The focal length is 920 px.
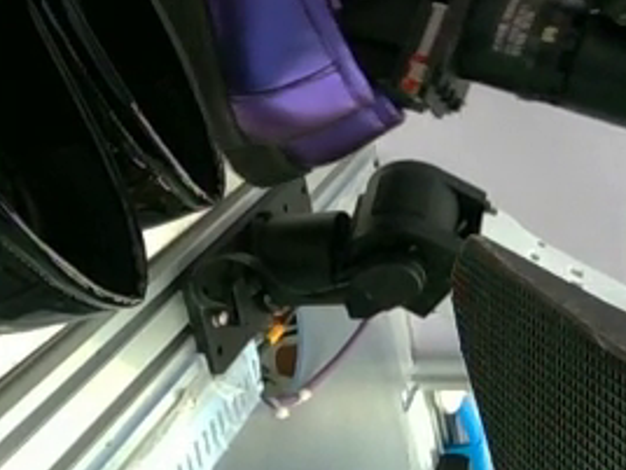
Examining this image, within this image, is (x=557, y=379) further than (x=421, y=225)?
No

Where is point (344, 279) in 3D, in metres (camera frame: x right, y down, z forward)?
(0.018, 0.026, 0.579)

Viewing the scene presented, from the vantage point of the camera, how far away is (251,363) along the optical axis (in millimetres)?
627

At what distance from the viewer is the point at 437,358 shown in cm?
99.7

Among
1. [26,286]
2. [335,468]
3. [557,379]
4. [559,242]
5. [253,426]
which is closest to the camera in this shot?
[557,379]

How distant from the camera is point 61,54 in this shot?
0.319 metres

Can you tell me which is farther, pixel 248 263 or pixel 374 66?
pixel 248 263

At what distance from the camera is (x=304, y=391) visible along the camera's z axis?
683mm

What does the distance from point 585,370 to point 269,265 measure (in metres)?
0.497

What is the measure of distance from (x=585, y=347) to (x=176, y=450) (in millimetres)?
451

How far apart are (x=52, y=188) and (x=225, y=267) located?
255 mm

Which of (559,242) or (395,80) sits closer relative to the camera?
(395,80)

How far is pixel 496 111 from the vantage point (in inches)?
35.04

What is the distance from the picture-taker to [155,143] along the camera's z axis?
34.4cm

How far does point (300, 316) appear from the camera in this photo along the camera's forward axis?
71.8 cm

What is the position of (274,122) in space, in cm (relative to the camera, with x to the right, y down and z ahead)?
(-2.1, -6.0, 48.7)

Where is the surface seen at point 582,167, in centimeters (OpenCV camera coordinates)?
(24.9, -6.5, 89.1)

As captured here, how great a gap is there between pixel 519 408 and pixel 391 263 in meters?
0.422

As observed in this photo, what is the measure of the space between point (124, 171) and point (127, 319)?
6.52 inches

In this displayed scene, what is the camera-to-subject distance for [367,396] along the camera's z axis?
33.64 inches

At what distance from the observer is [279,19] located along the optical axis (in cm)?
47.0

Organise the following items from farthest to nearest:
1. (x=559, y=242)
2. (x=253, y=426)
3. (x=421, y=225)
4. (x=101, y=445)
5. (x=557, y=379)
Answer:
(x=559, y=242)
(x=253, y=426)
(x=421, y=225)
(x=101, y=445)
(x=557, y=379)

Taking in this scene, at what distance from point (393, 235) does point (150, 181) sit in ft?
0.759
